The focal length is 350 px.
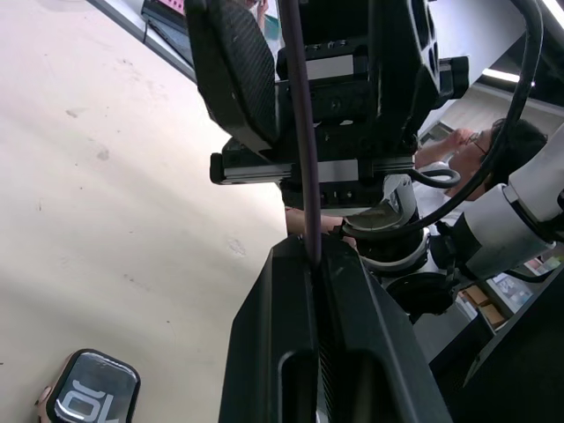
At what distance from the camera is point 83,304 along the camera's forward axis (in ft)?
0.609

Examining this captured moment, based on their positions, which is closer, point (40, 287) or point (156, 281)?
point (40, 287)

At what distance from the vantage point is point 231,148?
0.424 feet

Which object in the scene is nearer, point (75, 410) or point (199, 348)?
point (75, 410)

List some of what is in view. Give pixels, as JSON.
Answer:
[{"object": "strap", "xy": [300, 133]}]

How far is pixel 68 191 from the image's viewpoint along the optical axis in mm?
240

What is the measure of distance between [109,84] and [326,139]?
38.9 cm

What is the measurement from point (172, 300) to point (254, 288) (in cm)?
17.9

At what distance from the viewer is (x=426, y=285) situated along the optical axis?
313mm

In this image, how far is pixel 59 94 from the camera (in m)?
0.321

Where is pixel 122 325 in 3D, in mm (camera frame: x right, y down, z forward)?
(-88, 64, 192)

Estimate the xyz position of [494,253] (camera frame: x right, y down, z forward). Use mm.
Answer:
(184, 36, 290)

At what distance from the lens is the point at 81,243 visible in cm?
21.5

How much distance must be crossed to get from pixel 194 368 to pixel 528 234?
26.6 centimetres

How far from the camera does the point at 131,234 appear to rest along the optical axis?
0.821 feet

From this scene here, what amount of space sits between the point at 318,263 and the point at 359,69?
0.277 ft

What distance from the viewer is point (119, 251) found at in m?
0.231

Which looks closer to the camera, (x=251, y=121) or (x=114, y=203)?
(x=251, y=121)
